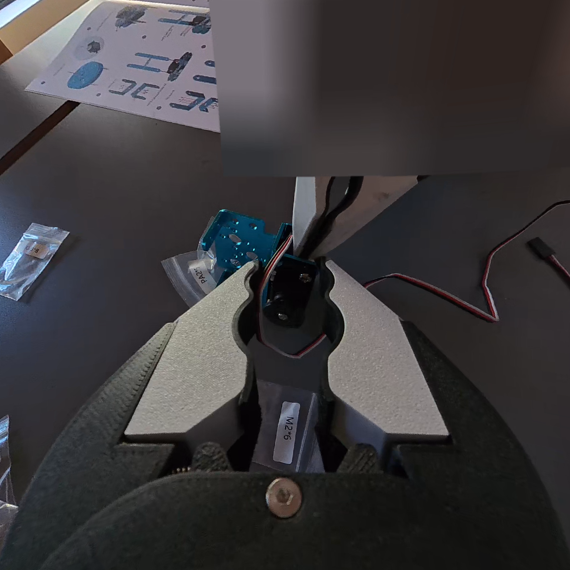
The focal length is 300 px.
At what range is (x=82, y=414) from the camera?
69 mm

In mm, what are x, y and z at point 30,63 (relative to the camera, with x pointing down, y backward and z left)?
(-281, -393, 322)

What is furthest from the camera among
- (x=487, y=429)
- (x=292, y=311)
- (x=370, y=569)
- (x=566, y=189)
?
(x=566, y=189)

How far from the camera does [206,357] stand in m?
0.082

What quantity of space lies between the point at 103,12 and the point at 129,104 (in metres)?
0.192

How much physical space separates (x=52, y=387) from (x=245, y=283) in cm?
16.4

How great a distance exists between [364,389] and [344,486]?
0.082ft

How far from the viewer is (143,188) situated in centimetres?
26.3

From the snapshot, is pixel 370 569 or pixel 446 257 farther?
pixel 446 257

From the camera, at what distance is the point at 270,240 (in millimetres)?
164

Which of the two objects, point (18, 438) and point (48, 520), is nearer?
point (48, 520)

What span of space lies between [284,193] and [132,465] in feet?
0.700

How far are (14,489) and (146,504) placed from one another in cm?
18.6

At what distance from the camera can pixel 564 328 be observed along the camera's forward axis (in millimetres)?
166

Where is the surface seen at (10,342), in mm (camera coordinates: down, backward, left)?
(40, -208, 186)

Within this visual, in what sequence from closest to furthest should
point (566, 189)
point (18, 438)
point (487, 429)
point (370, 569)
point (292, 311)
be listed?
1. point (370, 569)
2. point (487, 429)
3. point (292, 311)
4. point (18, 438)
5. point (566, 189)

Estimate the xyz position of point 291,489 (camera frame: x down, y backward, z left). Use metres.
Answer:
(0.036, -0.051, -0.001)

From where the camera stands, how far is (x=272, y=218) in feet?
0.755

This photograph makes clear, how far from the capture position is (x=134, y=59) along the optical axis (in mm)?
355

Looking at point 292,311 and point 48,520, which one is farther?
point 292,311

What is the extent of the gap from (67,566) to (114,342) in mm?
175

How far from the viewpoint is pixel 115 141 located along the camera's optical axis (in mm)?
298

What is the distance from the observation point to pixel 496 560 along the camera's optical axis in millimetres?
42
